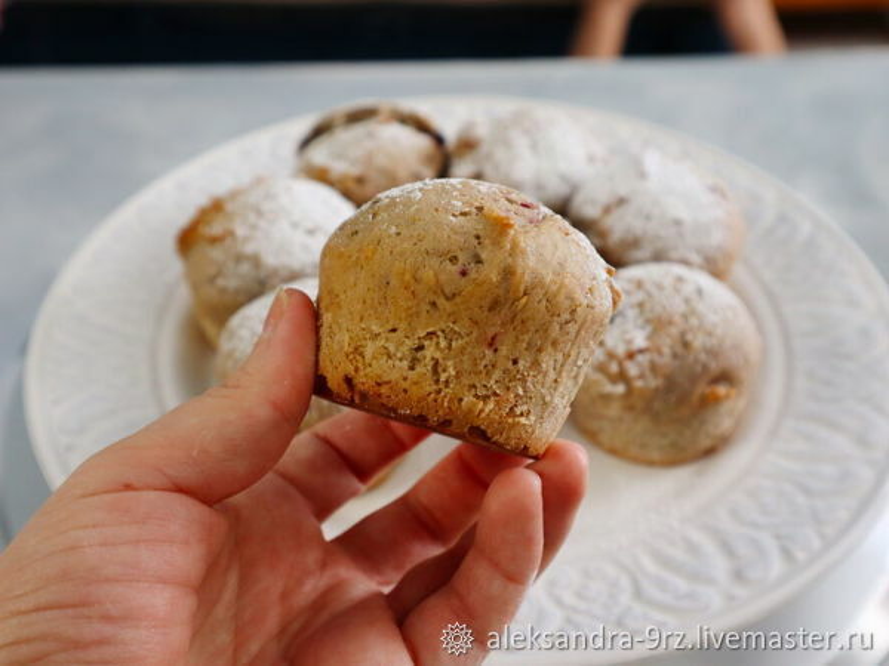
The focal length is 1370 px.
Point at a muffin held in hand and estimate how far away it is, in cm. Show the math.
Pixel: (461, 313)
Endpoints: (322, 286), (597, 336)
Size in pixels = sqrt((597 - 322)^2 + (336 - 286)^2) = 280 px
Real size: about 6.2 cm
Distance from the camera = focal length * real size / size in pixels = 1370 * 6.2 / 280 = 30.3 cm
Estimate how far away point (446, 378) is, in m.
0.301
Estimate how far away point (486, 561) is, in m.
0.322
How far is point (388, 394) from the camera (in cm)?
30.6
